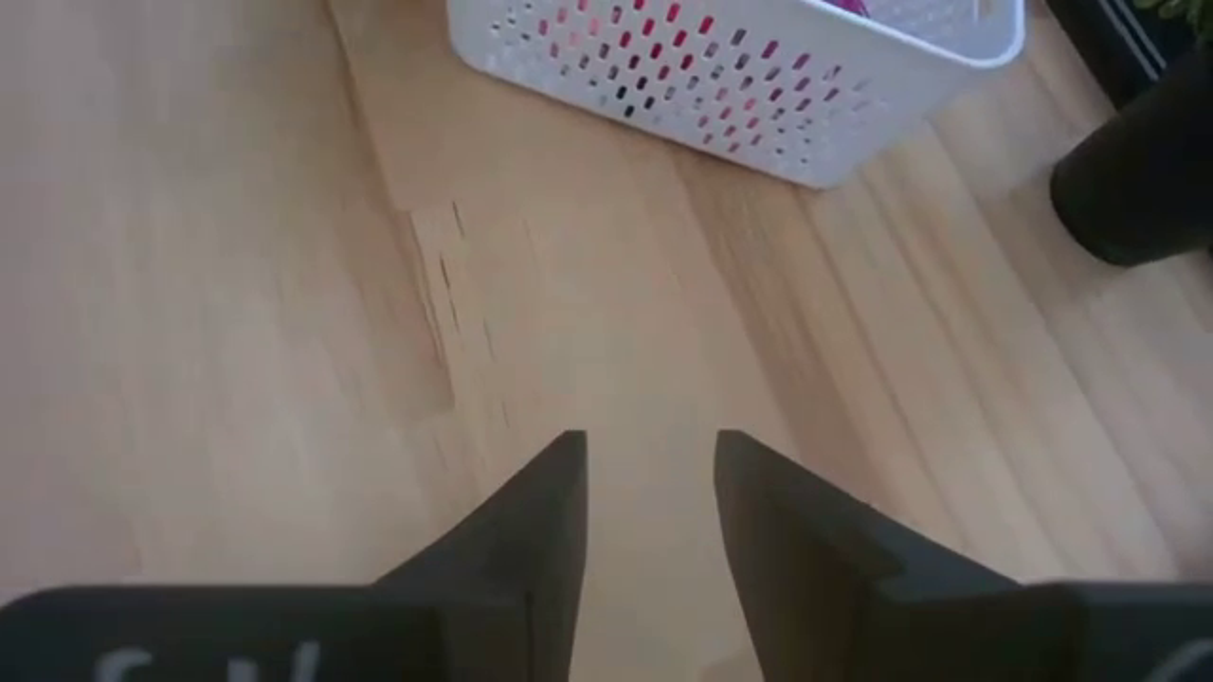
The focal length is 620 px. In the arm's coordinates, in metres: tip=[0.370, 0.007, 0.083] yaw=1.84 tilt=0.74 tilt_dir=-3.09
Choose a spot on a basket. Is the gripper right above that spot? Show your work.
Basket: pixel (785, 84)
Spot straight below the gripper: (577, 505)
Gap right in the picture ≈ 0.060 m
Gap up in the picture ≈ 0.133 m
Picture right, in the arm's axes = (cos(yaw), sin(yaw)) = (cos(1.84), sin(1.84)) = (-0.266, 0.964)
Picture up, in the arm's axes = (-sin(yaw), cos(yaw)) = (-0.964, -0.266)
Move = gap right * picture right + gap up * picture up = 0.060 * (-0.266, 0.964) + 0.133 * (-0.964, -0.266) = (-0.144, 0.022) m
Goal = tip + move = (0.370, 0.007) + (-0.144, 0.022) = (0.226, 0.029) m
Distance to move = sqrt((-0.144)^2 + 0.022^2) = 0.146 m
Lined up (within 0.02 m)? 0.146 >= 0.02, so no
